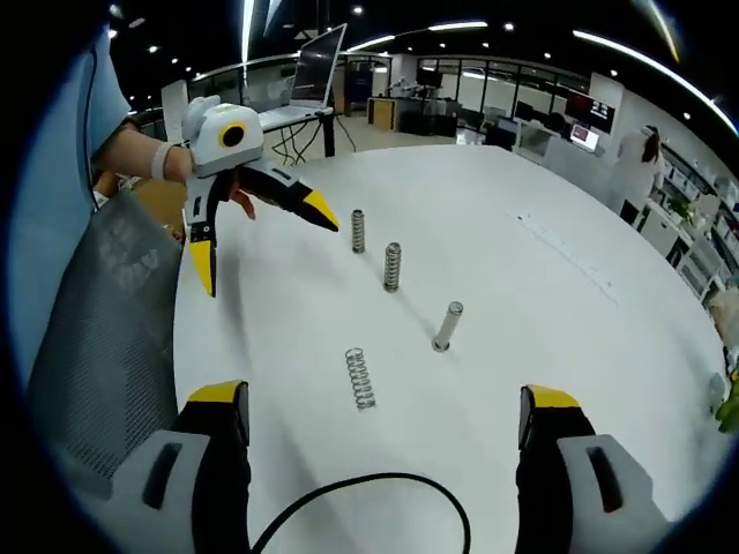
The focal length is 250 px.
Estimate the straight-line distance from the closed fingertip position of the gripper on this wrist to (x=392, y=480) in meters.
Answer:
0.085

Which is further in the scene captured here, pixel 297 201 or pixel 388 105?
pixel 388 105

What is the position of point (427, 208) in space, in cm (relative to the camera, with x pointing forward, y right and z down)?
(41.1, 8.5, -13.0)

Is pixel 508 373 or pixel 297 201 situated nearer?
pixel 508 373

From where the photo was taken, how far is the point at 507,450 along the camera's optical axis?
0.146 metres

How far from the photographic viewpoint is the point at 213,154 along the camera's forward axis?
167mm

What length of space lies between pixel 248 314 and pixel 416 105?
4.996 metres

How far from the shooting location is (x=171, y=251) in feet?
0.993

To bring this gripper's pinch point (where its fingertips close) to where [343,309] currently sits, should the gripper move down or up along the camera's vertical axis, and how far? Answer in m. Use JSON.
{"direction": "up", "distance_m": 0.033}

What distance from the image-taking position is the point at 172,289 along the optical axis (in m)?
0.276

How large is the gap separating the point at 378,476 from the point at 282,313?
183 millimetres

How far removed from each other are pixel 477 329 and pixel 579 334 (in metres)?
0.148

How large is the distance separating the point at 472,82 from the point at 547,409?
6.086 meters

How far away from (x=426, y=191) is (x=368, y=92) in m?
5.626

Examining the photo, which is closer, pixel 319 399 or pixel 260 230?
pixel 319 399

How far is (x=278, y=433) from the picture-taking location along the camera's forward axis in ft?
0.516

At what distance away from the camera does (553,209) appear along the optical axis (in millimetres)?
469

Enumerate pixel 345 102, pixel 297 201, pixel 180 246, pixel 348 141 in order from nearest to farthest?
pixel 297 201, pixel 180 246, pixel 348 141, pixel 345 102

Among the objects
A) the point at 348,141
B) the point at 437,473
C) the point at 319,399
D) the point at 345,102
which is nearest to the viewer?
the point at 437,473

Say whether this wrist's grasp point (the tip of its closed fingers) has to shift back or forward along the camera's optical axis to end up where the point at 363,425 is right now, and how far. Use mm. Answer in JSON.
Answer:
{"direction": "forward", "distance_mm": 43}

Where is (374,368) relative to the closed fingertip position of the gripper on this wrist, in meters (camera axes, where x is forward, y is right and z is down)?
(0.080, -0.008, 0.014)

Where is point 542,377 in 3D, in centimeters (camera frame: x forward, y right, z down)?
(19.1, 16.2, 9.5)

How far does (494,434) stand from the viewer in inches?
6.22

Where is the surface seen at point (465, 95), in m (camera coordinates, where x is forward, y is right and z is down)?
(3.992, 1.907, -4.139)

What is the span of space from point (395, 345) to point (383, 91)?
19.747 feet

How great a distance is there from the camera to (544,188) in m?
0.565

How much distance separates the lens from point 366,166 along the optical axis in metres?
0.563
